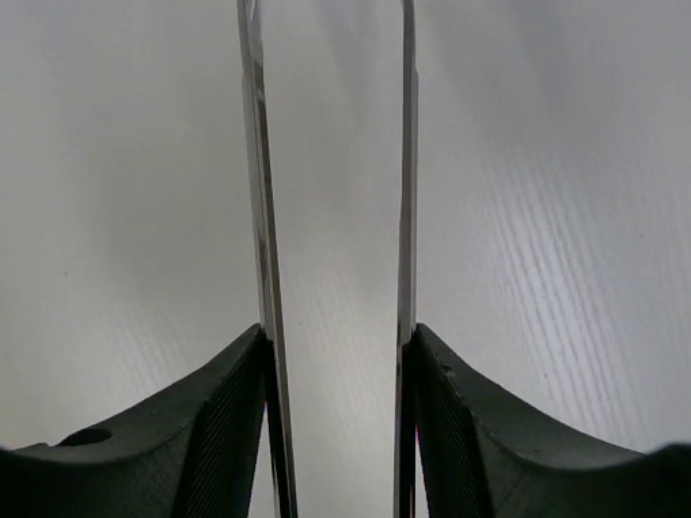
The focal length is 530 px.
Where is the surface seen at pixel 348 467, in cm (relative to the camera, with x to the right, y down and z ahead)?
(0.1, 11.0, 28.0)

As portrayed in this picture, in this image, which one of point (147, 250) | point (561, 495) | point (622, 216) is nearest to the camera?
point (561, 495)

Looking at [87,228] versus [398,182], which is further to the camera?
[87,228]

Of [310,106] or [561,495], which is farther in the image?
[310,106]

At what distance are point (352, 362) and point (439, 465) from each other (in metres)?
0.18

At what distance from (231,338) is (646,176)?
217 mm

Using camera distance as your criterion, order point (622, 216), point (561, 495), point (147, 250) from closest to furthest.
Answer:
point (561, 495), point (622, 216), point (147, 250)

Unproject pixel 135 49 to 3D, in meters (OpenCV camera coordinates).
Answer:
(-0.105, -0.105, 0.265)

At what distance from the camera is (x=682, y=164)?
0.790 feet

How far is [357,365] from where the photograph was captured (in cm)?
27.2

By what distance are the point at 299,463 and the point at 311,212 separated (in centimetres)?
13.4

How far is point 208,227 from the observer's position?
0.893 ft

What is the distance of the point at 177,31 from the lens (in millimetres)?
261

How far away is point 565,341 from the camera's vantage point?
10.16 inches

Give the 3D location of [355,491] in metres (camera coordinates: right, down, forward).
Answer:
(0.005, 0.124, 0.282)

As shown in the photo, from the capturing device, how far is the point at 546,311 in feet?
0.84

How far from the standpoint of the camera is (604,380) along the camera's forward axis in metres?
0.26

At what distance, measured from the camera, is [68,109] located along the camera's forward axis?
273 mm

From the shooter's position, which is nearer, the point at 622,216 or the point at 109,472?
the point at 109,472

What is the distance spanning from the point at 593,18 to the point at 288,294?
0.634 feet

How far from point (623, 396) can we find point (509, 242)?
0.10m

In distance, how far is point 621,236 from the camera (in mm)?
248

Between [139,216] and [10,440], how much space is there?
0.15 metres
